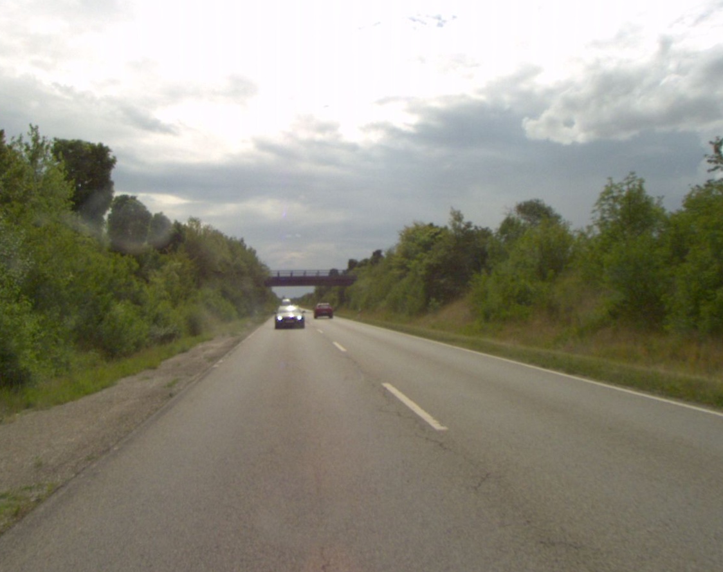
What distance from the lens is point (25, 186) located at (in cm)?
1988

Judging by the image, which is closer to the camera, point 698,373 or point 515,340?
point 698,373

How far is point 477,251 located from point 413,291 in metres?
7.18

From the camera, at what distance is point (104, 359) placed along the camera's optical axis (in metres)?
16.9

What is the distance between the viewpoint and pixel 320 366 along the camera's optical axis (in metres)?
15.2

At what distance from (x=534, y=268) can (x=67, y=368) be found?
77.8ft

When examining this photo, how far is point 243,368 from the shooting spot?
1495 centimetres

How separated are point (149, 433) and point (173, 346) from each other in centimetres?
1563

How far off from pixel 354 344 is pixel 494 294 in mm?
10246

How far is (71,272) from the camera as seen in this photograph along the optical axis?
15.8 m

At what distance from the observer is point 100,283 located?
17.7 m

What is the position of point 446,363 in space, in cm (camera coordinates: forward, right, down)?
(1534, 201, 201)

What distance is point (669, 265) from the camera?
66.7ft

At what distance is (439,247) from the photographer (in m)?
45.4

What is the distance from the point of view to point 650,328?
56.6 ft

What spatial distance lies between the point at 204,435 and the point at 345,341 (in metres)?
16.6

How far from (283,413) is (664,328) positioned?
480 inches

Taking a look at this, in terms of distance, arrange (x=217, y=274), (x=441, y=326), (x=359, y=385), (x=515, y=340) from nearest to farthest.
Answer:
(x=359, y=385)
(x=515, y=340)
(x=441, y=326)
(x=217, y=274)

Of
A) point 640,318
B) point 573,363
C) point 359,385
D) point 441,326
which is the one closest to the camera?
point 359,385

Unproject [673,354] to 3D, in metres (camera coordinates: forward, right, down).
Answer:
(14.80, 7.10, 1.64)

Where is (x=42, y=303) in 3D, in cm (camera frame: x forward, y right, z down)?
(1424, -840, 46)

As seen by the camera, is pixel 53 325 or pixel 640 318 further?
pixel 640 318

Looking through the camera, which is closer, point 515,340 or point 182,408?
point 182,408
